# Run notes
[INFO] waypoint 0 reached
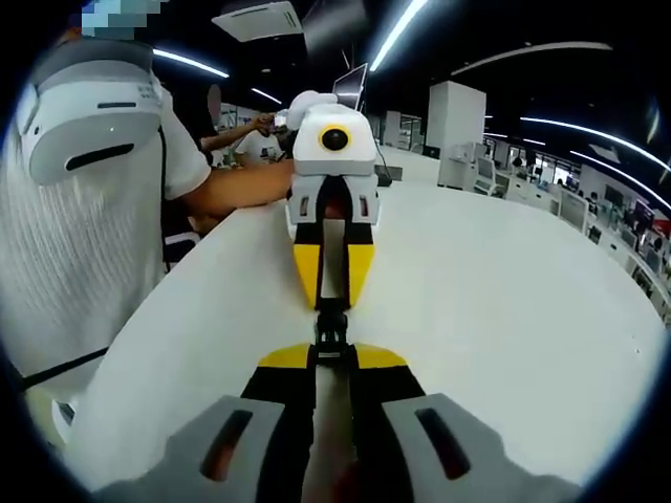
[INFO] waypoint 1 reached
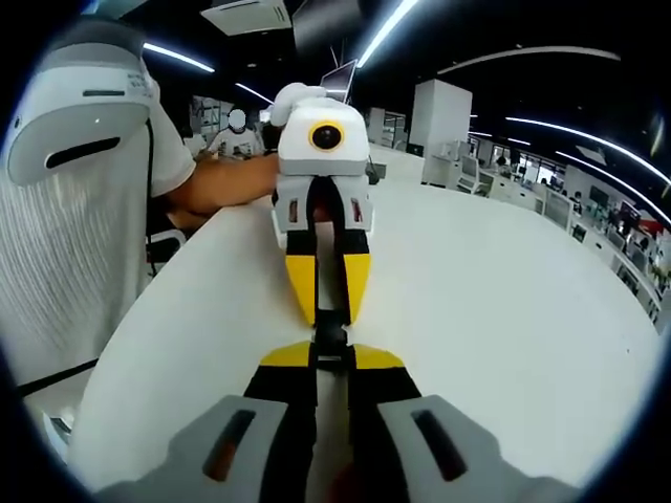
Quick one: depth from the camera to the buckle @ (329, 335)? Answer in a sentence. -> The buckle @ (329, 335) sits 0.136 m from the camera.
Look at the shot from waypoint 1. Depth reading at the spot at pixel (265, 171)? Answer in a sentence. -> From the lens, the spot at pixel (265, 171) is about 0.312 m away.
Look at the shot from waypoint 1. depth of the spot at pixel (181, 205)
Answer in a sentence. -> The z-distance from the camera to the spot at pixel (181, 205) is 0.323 m.
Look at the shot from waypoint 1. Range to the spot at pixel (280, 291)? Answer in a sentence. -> The distance between the lens and the spot at pixel (280, 291) is 0.183 m.
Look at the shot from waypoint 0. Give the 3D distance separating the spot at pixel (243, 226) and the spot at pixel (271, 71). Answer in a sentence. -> Taking depth into account, the spot at pixel (243, 226) and the spot at pixel (271, 71) are 5.478 m apart.
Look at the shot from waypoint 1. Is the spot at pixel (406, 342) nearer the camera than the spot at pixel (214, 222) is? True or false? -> True
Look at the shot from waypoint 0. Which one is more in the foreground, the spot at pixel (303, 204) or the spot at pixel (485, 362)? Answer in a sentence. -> Of the spot at pixel (303, 204) and the spot at pixel (485, 362), the lower depth value goes to the spot at pixel (485, 362).
